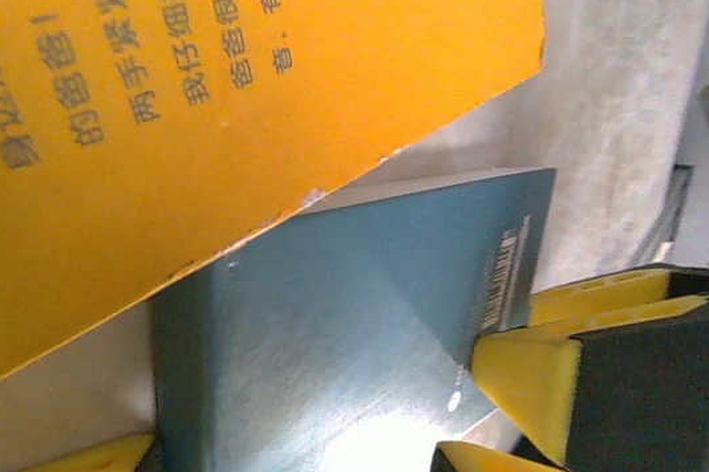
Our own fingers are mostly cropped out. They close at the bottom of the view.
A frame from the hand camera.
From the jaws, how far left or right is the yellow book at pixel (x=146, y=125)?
left 1.7 centimetres

